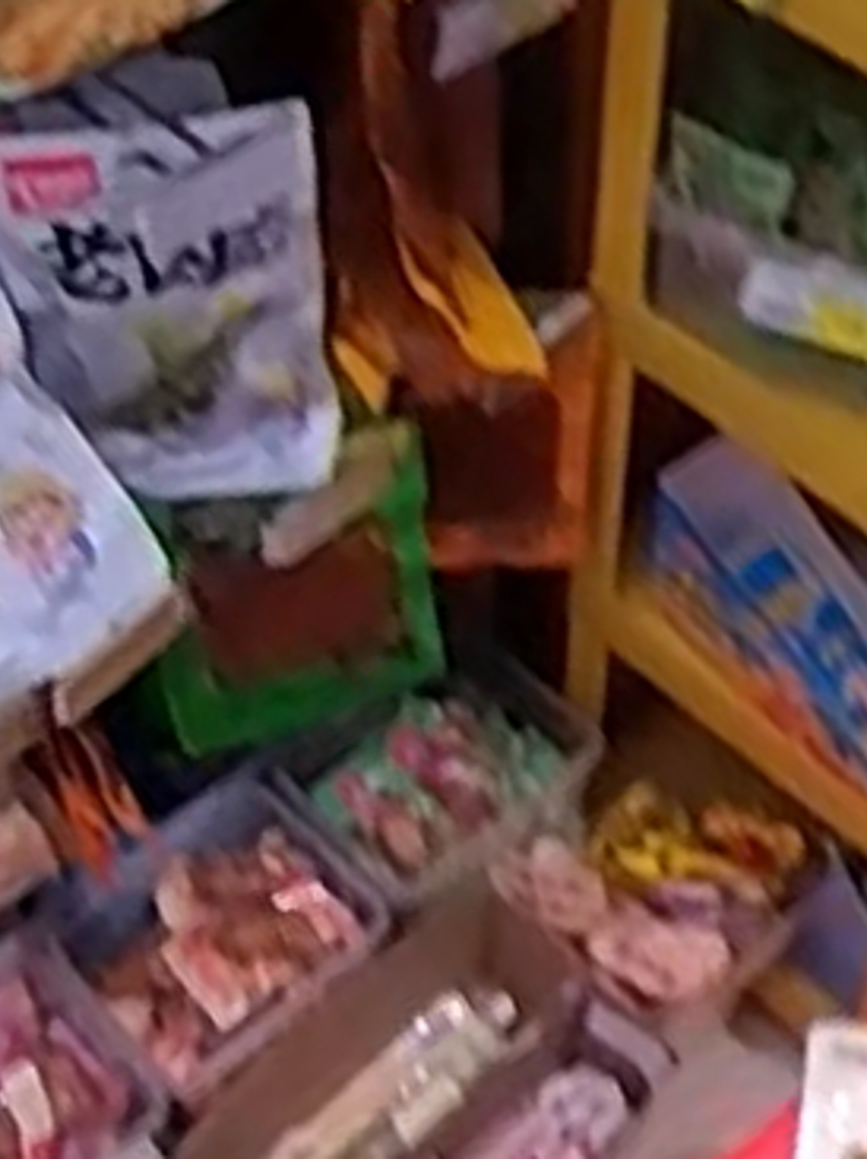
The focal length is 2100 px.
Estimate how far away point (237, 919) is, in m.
1.423
